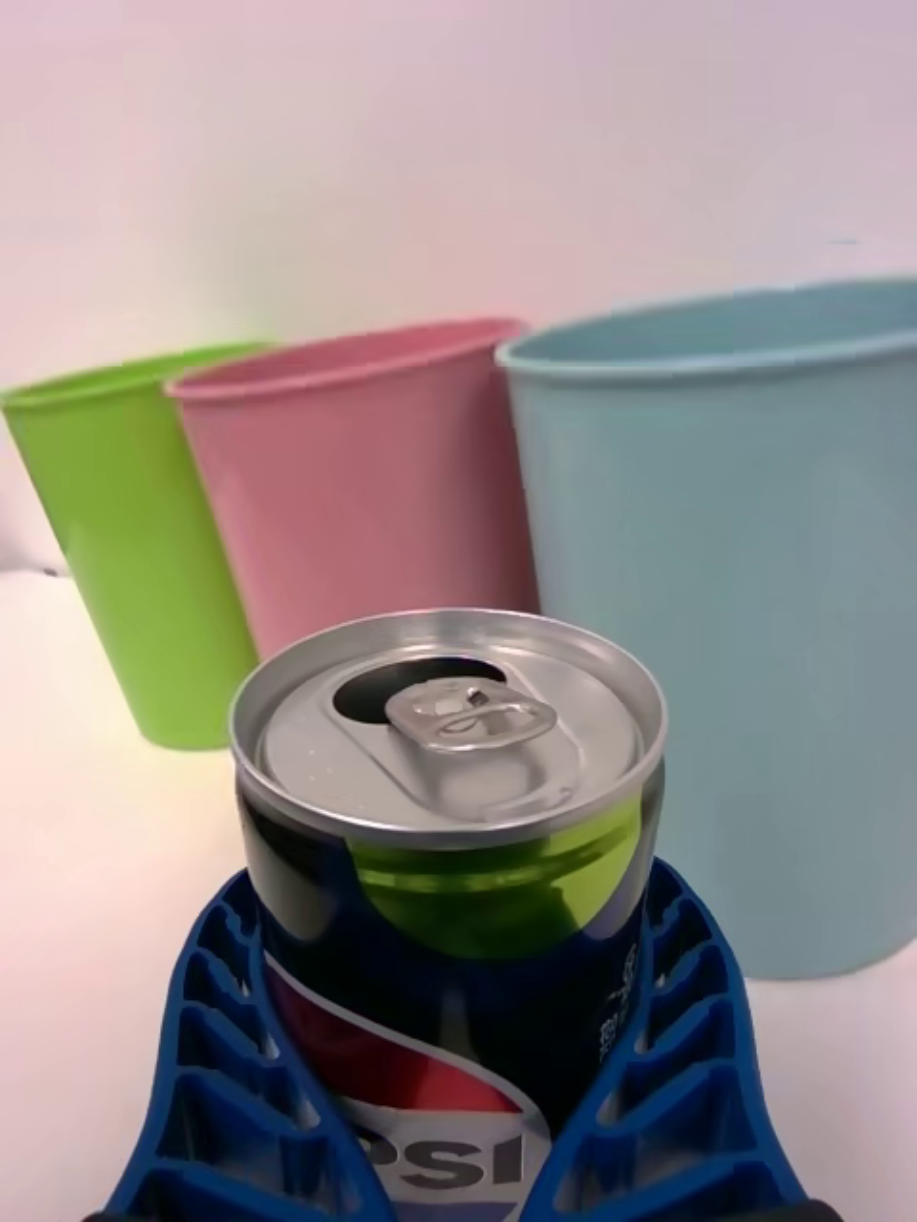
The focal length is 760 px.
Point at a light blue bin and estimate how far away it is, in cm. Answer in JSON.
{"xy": [753, 506], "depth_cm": 20.0}
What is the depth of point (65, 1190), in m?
0.250
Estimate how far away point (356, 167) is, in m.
0.402
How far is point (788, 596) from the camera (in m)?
0.210
